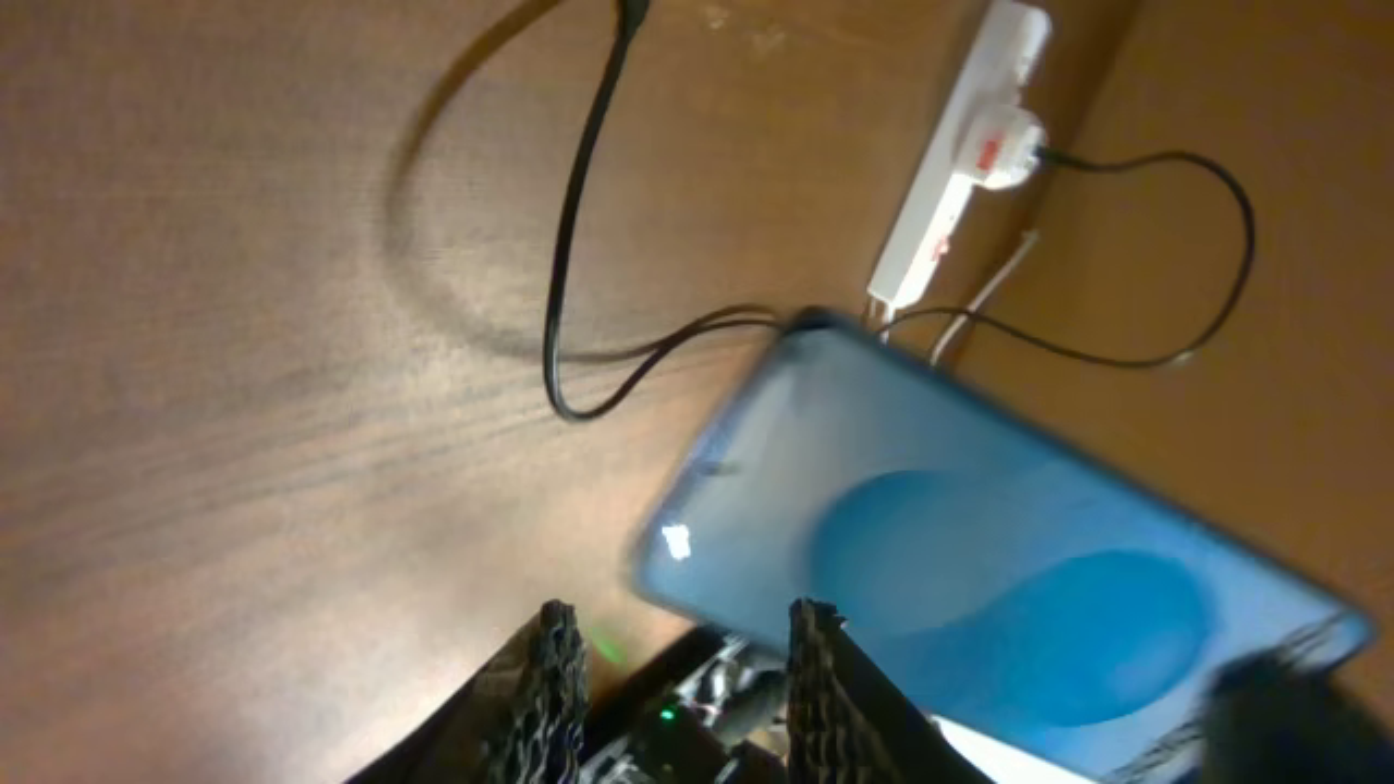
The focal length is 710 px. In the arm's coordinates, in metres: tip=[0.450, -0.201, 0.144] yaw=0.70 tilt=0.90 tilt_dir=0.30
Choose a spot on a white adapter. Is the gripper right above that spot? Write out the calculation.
White adapter: at (981, 153)
Where the gripper would land: (206, 233)
Error right in the image ≈ 0.404 m
Error up in the image ≈ -0.105 m (measured parallel to the ground, though from here the point appears above the landing spot)
Image right, in the arm's axes = (cos(yaw), sin(yaw)) = (cos(0.70), sin(0.70)) = (0.765, 0.644)
Image up, in the arm's axes = (-sin(yaw), cos(yaw)) = (-0.644, 0.765)
Move = error right × image right + error up × image up = 0.404 × (0.765, 0.644) + (-0.105) × (-0.644, 0.765) = (0.377, 0.180) m
Target = tip + move = (0.450, -0.201) + (0.377, 0.180) = (0.827, -0.021) m
Distance to move = √(0.377² + 0.180²) = 0.418 m
Lined up (within 0.02 m)? 0.418 ≥ 0.02, so no
